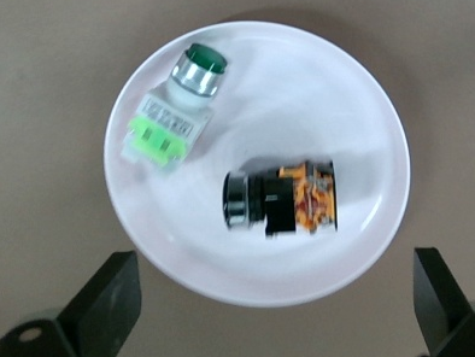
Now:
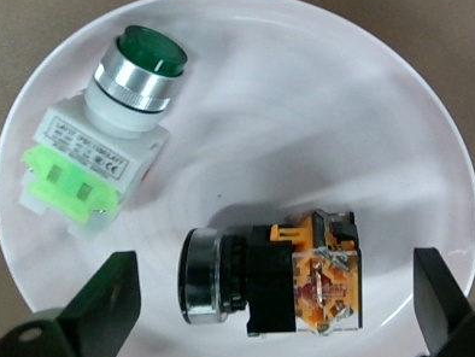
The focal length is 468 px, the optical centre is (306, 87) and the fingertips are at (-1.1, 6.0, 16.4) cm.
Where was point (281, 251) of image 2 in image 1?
[286, 183]
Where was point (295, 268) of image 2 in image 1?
[295, 191]
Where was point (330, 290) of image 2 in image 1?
[317, 205]
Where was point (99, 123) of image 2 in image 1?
[175, 102]
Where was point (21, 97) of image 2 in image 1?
[126, 86]
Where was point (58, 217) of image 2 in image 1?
[145, 165]
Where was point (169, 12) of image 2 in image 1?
[215, 34]
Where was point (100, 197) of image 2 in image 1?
[175, 148]
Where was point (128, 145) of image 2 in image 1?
[193, 115]
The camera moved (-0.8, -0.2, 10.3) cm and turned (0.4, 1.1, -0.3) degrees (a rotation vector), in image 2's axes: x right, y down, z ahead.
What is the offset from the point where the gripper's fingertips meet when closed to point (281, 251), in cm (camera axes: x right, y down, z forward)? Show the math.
Match in image 1: (286, 183)
Lens distortion: small
With the camera's turn undone = (286, 183) rotated by (-0.4, -1.1, 0.3) degrees = (276, 186)
Parallax in y = 186 − 251 = -65 px
Pixels from centre = 186 − 87 = 99 px
Depth = (focal length × move down − pixels from centre × move ahead) ÷ parallax = (468 × (-0.2) − 99 × 10.3) ÷ (-65) = (-93.6 − 1019.7) ÷ (-65) = -1113.3 ÷ (-65) = 17.1 cm
Right of the camera = (x − centre x) × depth ÷ focal length = (281 − 306) × 17.1 ÷ 468 = -0.9 cm
Down from the camera = (y − centre y) × depth ÷ focal length = (251 − 87) × 17.1 ÷ 468 = 6.0 cm
From the fingertips = (right, down, depth) − fingertips = (-0.9, 6.0, 17.1) − (-1.1, 6.0, 16.4) = (0.2, 0.0, 0.7) cm
Between the fingers? maybe
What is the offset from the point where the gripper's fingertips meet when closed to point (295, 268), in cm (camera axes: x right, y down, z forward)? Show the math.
Match in image 1: (295, 191)
Lens distortion: small
With the camera's turn undone = (295, 191) rotated by (-0.4, -1.1, 0.3) degrees = (285, 194)
Parallax in y = 194 − 268 = -74 px
Pixels from centre = 194 − 87 = 107 px
Depth = (focal length × move down − pixels from centre × move ahead) ÷ parallax = (468 × (-0.2) − 107 × 10.3) ÷ (-74) = (-93.6 − 1102.1) ÷ (-74) = -1195.7 ÷ (-74) = 16.2 cm
Right of the camera = (x − centre x) × depth ÷ focal length = (295 − 306) × 16.2 ÷ 468 = -0.4 cm
Down from the camera = (y − centre y) × depth ÷ focal length = (268 − 87) × 16.2 ÷ 468 = 6.3 cm
From the fingertips = (right, down, depth) − fingertips = (-0.4, 6.3, 16.2) − (-1.1, 6.0, 16.4) = (0.7, 0.3, -0.2) cm
Between the fingers? yes
